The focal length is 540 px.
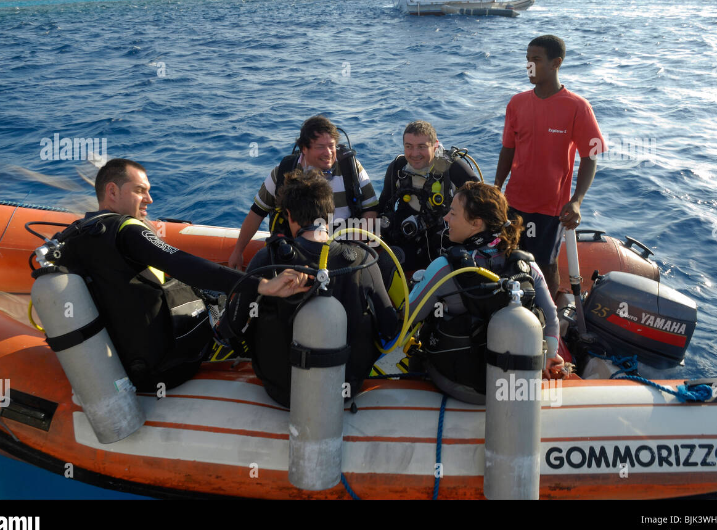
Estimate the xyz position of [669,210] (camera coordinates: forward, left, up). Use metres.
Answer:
(7.20, -4.07, 0.72)

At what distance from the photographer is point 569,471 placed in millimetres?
2565

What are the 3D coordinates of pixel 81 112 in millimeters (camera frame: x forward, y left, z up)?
(11213, 5792, 3186)

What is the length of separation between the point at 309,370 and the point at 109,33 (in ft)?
93.4

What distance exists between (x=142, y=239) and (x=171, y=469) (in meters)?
1.14

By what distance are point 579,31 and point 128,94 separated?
22280mm

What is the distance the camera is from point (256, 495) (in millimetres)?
2641

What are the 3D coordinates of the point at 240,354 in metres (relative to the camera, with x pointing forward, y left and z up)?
(2.94, 0.64, -0.48)

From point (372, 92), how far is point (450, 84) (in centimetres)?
252

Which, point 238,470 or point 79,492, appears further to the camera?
point 79,492

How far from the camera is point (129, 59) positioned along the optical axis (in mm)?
17739

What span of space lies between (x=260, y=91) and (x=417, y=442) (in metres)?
11.9

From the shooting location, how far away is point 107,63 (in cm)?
1700

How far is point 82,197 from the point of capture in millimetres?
7434

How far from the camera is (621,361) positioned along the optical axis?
10.9 feet

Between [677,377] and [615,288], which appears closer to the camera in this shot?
[615,288]

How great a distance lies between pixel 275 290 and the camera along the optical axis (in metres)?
2.12

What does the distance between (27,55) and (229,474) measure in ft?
69.1

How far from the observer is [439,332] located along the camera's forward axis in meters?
2.59

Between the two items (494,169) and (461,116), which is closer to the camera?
(494,169)

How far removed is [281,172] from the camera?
3591mm

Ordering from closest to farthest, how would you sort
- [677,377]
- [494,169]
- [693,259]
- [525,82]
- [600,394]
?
[600,394]
[677,377]
[693,259]
[494,169]
[525,82]

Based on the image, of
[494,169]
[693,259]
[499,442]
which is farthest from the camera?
[494,169]
